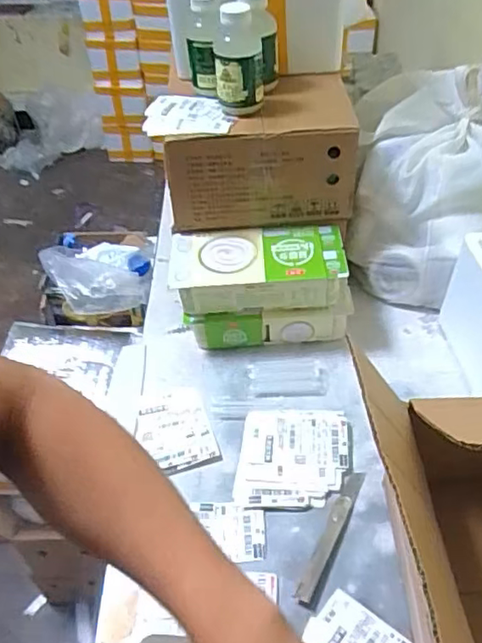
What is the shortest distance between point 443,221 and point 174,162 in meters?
0.41

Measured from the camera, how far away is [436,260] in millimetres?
870

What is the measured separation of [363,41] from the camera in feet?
6.93

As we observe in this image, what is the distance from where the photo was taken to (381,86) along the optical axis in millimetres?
1030

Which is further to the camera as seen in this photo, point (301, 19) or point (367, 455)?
point (301, 19)

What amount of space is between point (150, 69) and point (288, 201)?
6.089 feet

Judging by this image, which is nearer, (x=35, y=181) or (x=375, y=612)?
(x=375, y=612)

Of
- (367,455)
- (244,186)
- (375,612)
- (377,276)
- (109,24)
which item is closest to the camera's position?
(375,612)

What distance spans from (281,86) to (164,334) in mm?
410

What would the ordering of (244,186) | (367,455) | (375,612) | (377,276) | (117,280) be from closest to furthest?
1. (375,612)
2. (367,455)
3. (244,186)
4. (377,276)
5. (117,280)

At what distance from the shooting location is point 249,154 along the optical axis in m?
0.80

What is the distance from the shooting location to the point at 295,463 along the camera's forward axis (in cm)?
72.9

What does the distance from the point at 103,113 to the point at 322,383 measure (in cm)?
219.7

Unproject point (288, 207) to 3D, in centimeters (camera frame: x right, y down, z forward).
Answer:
(6.9, -16.2, 84.2)

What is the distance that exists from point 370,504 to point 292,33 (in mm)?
911

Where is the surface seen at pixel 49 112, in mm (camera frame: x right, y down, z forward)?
(-838, -918, 2675)

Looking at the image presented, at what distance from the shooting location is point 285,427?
2.511 ft

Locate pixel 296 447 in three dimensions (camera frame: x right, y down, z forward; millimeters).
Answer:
(72, 163, 742)

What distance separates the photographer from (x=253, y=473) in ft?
2.37

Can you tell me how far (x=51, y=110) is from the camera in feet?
8.76

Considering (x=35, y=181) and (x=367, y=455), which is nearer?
(x=367, y=455)

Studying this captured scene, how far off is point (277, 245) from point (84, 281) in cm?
40.2

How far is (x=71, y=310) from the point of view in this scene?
3.704 feet
